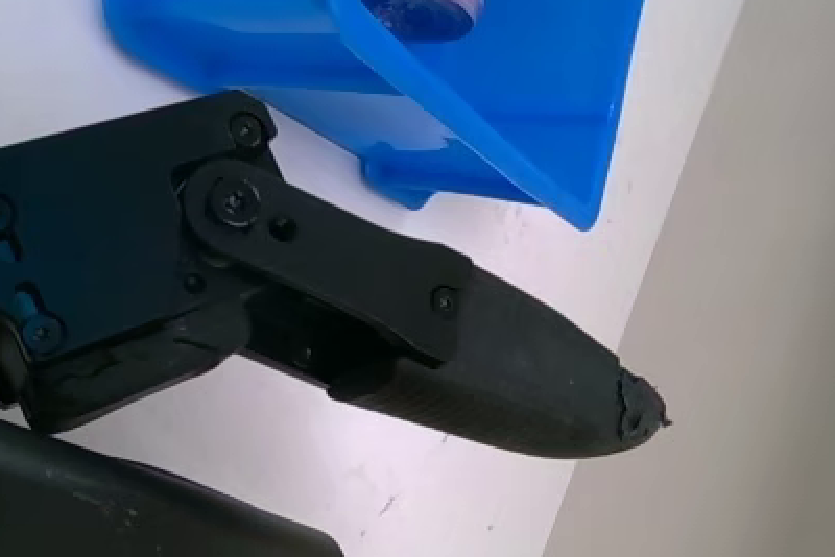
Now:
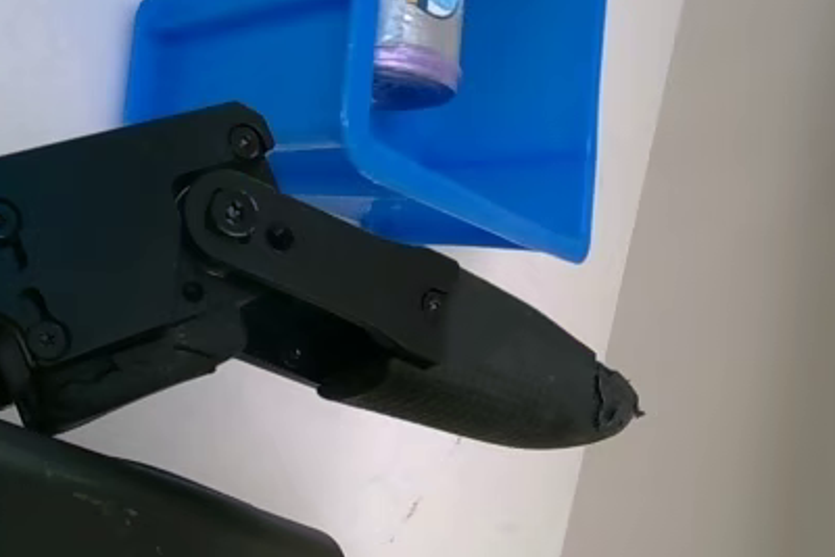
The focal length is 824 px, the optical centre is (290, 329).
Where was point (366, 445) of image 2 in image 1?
[348, 437]
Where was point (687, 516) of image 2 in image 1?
[676, 529]
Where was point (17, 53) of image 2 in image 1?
[1, 13]
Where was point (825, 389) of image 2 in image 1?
[833, 415]
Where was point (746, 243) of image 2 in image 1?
[770, 257]
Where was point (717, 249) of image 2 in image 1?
[739, 261]
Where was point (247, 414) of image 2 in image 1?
[224, 399]
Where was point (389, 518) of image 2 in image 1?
[365, 510]
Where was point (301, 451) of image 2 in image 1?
[278, 439]
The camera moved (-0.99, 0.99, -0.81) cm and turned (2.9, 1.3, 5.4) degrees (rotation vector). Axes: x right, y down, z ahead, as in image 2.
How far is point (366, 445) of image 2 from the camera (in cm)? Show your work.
Match in image 1: (348, 437)
Lens distortion: small
With the camera's turn undone = (348, 437) rotated by (-2.9, -1.3, -5.4) degrees = (342, 474)
Shift in y = 474 - 445 = 29 px
Pixels from centre = 474 - 329 = 145 px
Depth = (focal length × move down - pixels from centre × move ahead) / shift = (824 × 0.99 - 145 × (-0.81)) / 29 = (815.76 - (-117.45)) / 29 = 933.21 / 29 = 32.2 cm
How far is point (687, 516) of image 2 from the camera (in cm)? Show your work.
Match in image 1: (676, 529)
Lens distortion: small
With the camera's turn undone = (676, 529) rotated by (-2.9, -1.3, -5.4) degrees = (677, 535)
Shift in y = 535 - 516 = 19 px
Pixels from centre = 535 - 329 = 206 px
Depth = (focal length × move down - pixels from centre × move ahead) / shift = (824 × 0.99 - 206 × (-0.81)) / 19 = (815.76 - (-166.86)) / 19 = 982.62 / 19 = 51.7 cm
